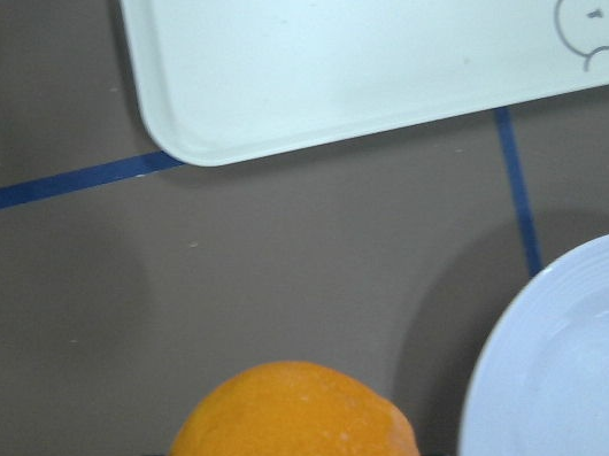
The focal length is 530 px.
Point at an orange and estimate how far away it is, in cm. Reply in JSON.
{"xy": [282, 410], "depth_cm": 12.8}
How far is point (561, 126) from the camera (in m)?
0.325
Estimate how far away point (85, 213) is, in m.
0.269
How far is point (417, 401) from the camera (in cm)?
30.0
